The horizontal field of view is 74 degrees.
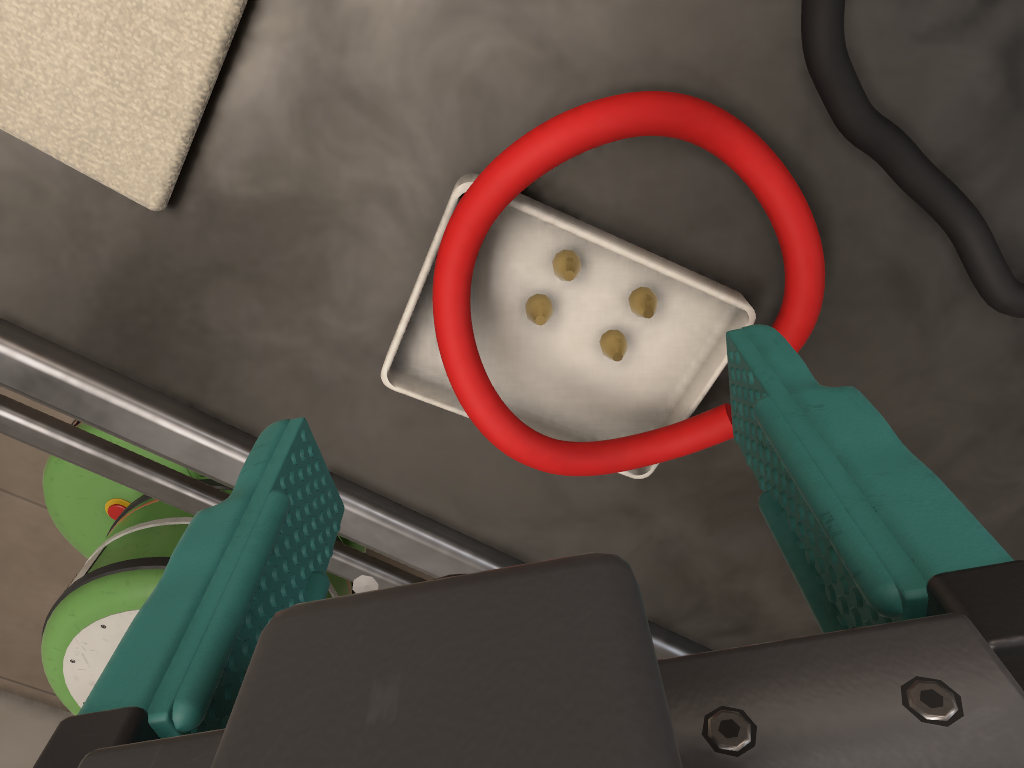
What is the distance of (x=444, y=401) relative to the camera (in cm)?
40.5

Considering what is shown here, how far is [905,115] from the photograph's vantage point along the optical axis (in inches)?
13.80

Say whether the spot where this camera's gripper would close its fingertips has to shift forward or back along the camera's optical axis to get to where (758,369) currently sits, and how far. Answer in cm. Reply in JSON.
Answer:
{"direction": "back", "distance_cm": 2.7}

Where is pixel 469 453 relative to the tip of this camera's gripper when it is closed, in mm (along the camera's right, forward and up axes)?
(-30, 293, -36)

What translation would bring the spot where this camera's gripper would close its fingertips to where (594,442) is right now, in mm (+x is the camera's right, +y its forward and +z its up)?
(46, 239, -25)

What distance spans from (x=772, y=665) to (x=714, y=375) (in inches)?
13.52

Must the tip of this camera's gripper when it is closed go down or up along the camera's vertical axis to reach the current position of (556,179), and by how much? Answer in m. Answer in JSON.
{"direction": "up", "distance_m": 0.118}

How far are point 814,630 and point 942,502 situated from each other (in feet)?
1.691

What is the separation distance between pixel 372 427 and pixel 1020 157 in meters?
0.396

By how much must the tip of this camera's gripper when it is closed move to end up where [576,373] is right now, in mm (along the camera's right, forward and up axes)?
(37, 261, 16)

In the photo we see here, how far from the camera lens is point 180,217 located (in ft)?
1.218

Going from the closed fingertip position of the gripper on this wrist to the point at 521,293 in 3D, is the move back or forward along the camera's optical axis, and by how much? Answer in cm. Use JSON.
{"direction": "forward", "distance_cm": 23.5}

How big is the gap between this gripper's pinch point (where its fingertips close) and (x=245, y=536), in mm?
64

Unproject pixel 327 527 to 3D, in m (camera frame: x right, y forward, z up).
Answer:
(-0.042, 0.155, -0.032)

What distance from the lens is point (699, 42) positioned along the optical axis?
33.3 cm

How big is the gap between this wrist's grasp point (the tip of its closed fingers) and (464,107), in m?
0.241

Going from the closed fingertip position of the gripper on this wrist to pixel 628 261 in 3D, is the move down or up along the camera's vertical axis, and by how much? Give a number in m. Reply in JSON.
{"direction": "up", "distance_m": 0.078}

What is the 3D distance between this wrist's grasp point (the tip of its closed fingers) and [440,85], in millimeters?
244

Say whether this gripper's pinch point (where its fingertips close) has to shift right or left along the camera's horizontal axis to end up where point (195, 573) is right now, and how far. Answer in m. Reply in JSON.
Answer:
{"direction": "left", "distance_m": 0.055}

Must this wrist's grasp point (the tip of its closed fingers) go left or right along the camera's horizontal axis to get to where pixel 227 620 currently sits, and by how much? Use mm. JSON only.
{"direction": "left", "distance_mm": 46}
